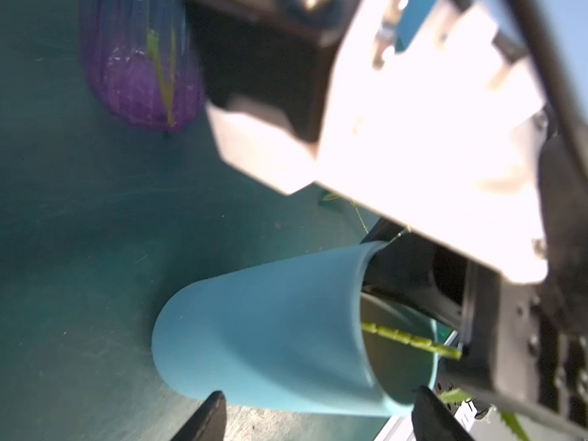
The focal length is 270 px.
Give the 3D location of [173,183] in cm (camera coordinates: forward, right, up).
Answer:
(30.2, -12.4, 3.5)

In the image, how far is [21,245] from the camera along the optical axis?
0.24 m

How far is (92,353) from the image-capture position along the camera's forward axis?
0.24m

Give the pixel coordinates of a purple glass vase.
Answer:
(136, 67)

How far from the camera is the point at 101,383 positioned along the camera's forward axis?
0.24 metres

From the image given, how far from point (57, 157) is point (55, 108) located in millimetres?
44

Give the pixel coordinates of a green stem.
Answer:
(409, 340)

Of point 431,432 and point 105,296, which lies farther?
point 105,296

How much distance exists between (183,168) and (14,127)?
0.13 metres

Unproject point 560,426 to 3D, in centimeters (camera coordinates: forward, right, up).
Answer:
(6.7, 7.4, -5.4)

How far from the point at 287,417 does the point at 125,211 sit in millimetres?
258

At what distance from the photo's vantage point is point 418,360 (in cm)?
12.2

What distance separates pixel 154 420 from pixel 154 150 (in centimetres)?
23.7

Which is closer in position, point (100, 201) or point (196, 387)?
point (196, 387)

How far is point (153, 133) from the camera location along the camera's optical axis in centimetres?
30.6

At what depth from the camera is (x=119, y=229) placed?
10.67 inches

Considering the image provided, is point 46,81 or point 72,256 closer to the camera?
point 72,256

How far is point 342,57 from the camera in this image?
47mm

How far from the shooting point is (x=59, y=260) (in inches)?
9.72
